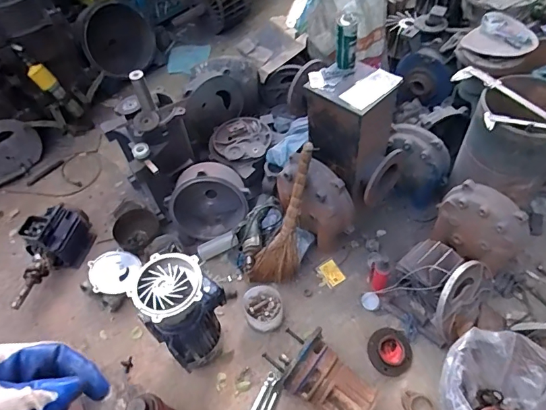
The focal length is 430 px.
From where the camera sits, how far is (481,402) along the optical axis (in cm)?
137.0

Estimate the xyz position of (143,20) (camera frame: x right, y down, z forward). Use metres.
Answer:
(-0.704, -1.000, 2.322)

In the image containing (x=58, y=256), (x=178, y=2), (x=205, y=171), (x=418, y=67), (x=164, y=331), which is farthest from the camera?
(x=178, y=2)

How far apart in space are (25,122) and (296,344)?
1765mm

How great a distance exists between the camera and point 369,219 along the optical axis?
1.809 meters

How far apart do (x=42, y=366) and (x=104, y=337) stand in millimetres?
1420

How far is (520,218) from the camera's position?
1.409 metres

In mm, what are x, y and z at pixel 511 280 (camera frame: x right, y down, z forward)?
(900, 286, 1616)

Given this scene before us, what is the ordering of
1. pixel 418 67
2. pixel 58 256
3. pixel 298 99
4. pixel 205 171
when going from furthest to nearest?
1. pixel 418 67
2. pixel 58 256
3. pixel 205 171
4. pixel 298 99

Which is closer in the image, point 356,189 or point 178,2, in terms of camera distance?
point 356,189

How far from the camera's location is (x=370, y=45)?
1.756 m

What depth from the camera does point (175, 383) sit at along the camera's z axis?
1531mm

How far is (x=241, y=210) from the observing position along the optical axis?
5.957ft

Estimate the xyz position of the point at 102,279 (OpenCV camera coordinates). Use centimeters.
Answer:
(-68.2, 29.8, 171.5)

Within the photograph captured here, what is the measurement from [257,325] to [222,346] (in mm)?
146

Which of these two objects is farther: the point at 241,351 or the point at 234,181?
the point at 234,181

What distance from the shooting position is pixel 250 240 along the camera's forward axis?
1.682 m

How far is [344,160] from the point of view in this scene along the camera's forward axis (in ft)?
4.869

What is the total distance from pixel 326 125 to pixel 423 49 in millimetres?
913

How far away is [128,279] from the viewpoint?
67.06 inches

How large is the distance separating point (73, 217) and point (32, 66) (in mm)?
844

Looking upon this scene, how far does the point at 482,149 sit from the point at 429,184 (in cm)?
32.7
